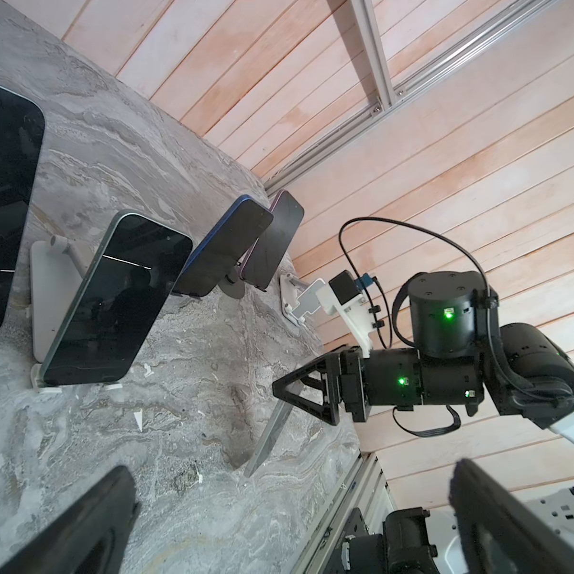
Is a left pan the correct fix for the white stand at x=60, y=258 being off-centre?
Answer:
Yes
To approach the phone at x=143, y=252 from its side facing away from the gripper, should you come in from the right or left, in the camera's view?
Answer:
Left
